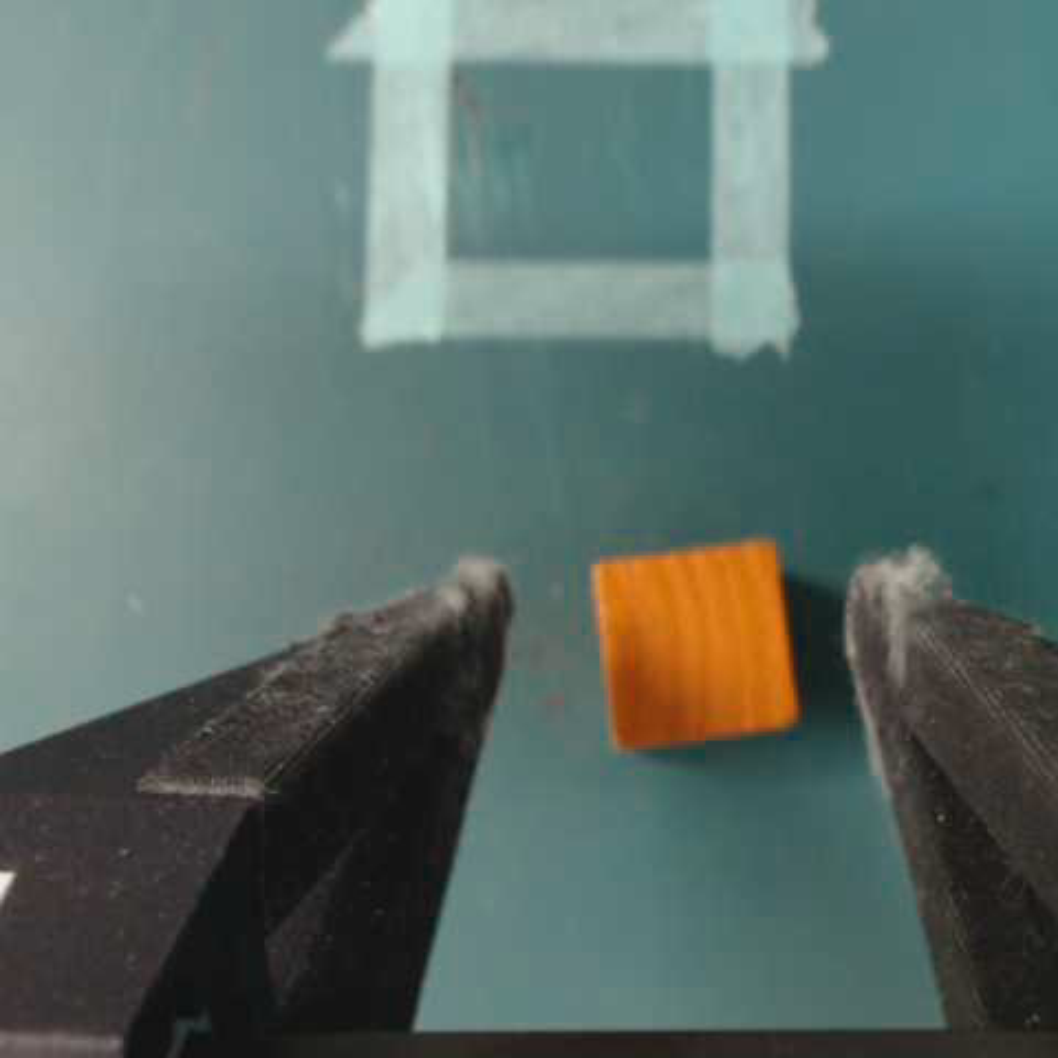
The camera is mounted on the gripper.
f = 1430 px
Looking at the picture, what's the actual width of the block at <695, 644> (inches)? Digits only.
1.0
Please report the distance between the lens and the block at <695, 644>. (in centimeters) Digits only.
18.5
